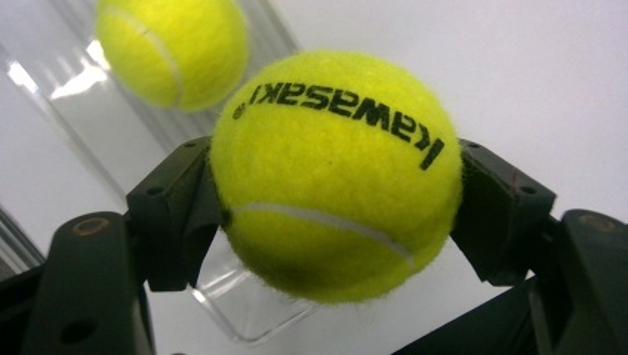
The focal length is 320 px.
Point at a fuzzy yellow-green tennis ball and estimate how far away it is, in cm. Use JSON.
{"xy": [336, 160], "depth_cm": 6.8}
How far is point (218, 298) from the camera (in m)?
0.228
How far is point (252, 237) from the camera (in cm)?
7.7
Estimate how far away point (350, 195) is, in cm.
6.8
